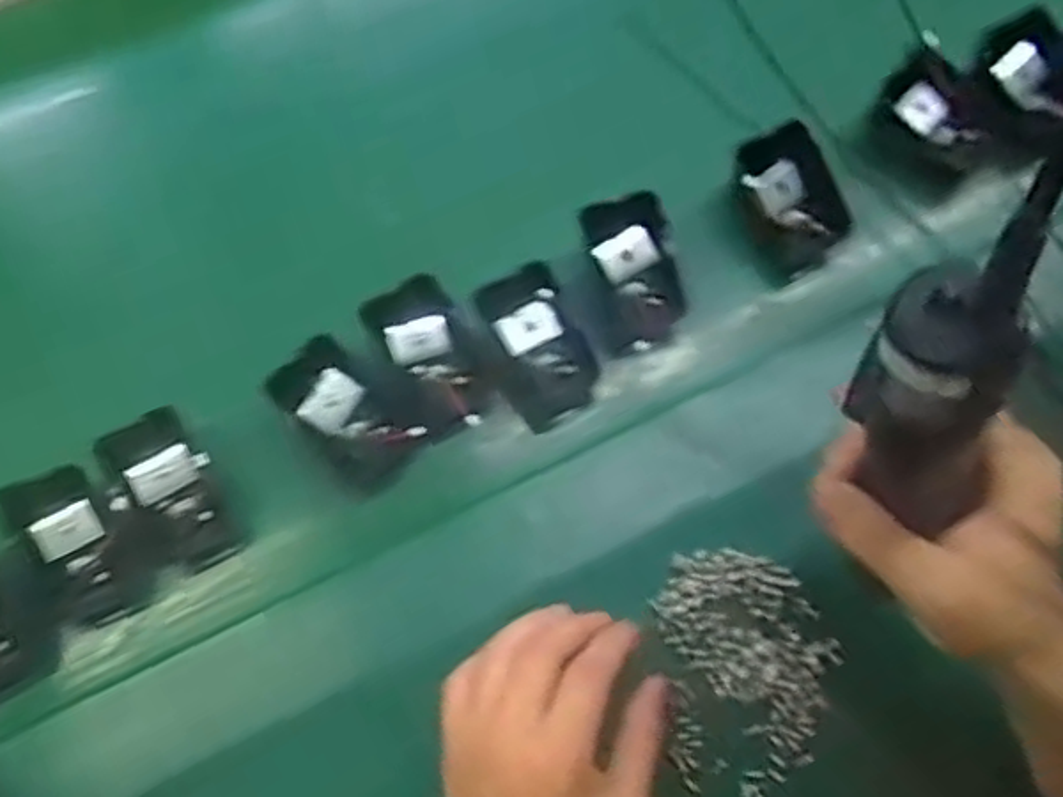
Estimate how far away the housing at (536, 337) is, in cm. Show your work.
Opposite edges: (499, 278), (568, 417)
Real size ≈ 8.0 cm
Size in pixels = √((568 - 499)² + (417 - 278)²) = 155 px
Focal length ≈ 1020 px
Distance from the camera = focal length × real size / size in pixels = 1020 × 8.0 / 155 = 52.6 cm
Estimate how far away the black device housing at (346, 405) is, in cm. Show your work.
Opposite edges: (284, 364), (397, 476)
Real size ≈ 8.0 cm
Size in pixels = √((397 - 284)² + (476 - 364)²) = 159 px
Distance from the camera = focal length × real size / size in pixels = 1020 × 8.0 / 159 = 51.3 cm
